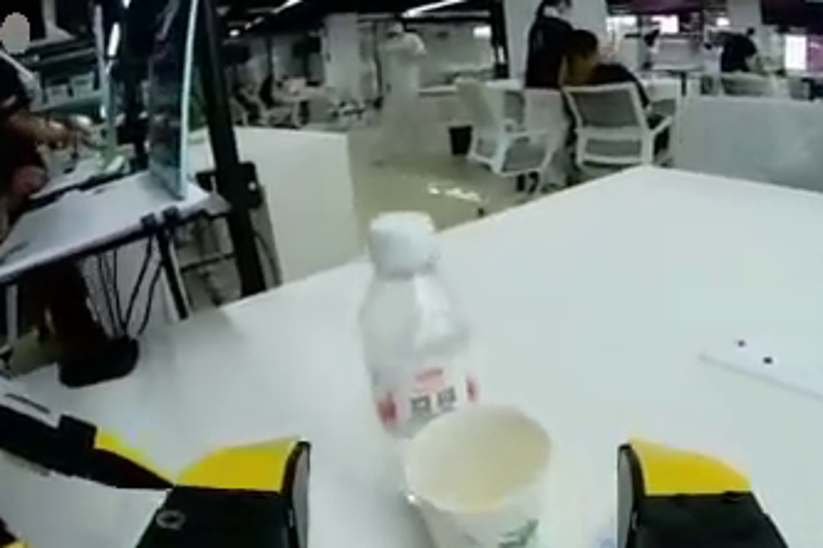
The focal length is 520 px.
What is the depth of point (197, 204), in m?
0.481
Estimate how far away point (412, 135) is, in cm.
537.0
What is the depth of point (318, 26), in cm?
509.2
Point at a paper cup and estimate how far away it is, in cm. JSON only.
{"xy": [479, 459], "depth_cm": 23.2}
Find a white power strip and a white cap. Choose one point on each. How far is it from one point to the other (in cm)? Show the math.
White power strip: at (767, 360), depth ~ 37.9 cm
White cap: at (402, 246), depth ~ 24.8 cm
Difference across the image ~ 30.9 cm
Depth difference = 37.9 - 24.8 = 13.1 cm
Distance = sqrt(difference across the image**2 + depth difference**2) = sqrt(30.9**2 + 13.1**2) = 33.6 cm
